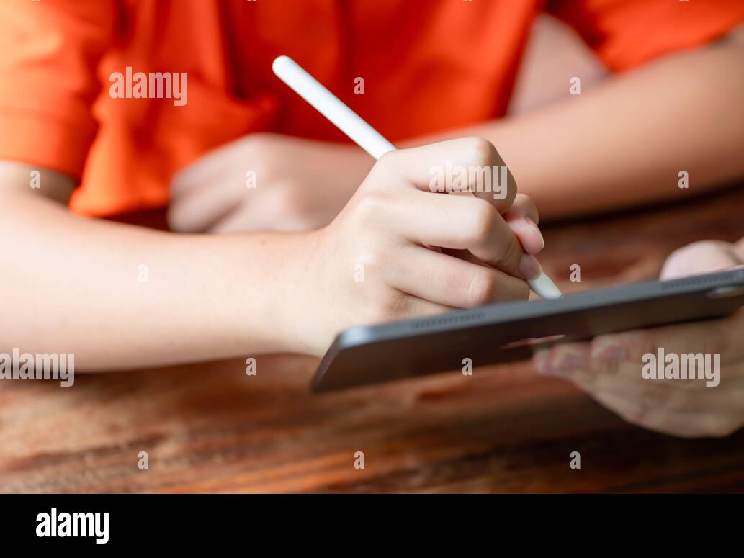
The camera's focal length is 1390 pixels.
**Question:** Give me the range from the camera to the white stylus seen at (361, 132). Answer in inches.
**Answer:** Roughly 24.7 in.

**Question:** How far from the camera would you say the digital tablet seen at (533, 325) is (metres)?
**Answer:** 0.561 m, roughly.

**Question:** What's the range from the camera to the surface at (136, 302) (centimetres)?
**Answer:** That's 66.1 cm.

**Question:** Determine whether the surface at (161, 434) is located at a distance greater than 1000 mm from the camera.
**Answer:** no

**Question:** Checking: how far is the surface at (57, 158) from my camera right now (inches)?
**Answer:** The depth is 27.0 in.

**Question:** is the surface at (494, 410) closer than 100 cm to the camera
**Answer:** yes

